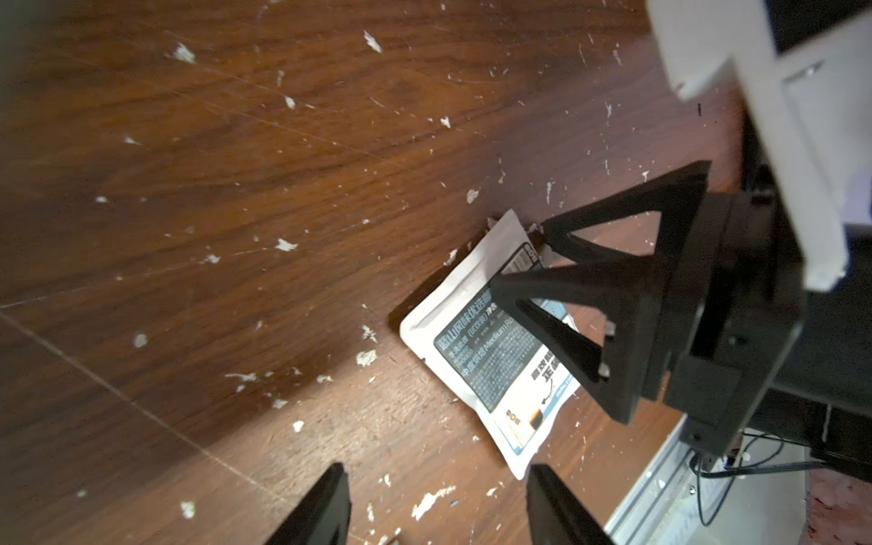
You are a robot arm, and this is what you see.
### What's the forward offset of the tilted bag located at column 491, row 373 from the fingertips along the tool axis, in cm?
7.8 cm

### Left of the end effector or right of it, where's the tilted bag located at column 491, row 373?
right

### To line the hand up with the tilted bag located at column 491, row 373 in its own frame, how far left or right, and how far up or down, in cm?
3.2 cm to the right / 3.0 cm down

